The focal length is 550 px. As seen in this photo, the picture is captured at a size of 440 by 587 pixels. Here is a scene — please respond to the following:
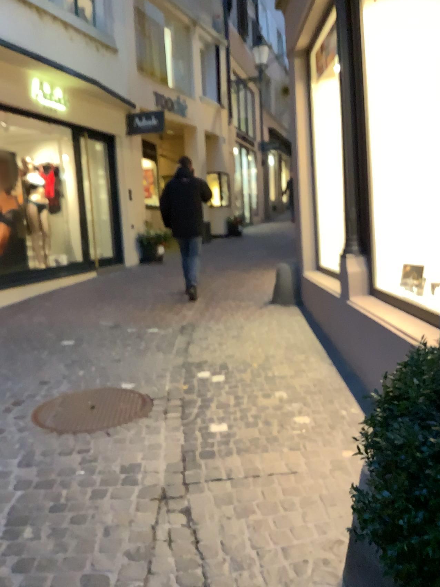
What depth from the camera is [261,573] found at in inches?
75.7

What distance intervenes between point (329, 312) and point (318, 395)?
115 centimetres

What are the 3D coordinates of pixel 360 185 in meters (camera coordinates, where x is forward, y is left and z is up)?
(3.72, -0.94, 0.73)

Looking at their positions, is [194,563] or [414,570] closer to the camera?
[414,570]

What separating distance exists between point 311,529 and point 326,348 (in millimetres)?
2329

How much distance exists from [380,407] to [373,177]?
287cm

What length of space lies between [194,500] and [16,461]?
3.26 feet

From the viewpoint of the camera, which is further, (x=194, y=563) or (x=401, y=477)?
(x=194, y=563)

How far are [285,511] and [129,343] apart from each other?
2823mm

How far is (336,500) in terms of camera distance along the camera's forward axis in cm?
228

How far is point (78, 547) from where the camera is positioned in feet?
6.86

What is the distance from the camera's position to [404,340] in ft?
9.33

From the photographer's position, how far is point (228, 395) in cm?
360

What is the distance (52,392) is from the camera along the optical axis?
3727 millimetres

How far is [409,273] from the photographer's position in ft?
11.6

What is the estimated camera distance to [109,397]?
3621mm

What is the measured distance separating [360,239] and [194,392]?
1.52m

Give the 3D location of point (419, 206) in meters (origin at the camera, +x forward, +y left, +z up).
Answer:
(3.64, -1.31, 0.57)

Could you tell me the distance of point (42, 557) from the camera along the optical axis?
2.03 metres

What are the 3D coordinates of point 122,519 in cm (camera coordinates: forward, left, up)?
(227, 40, -92)
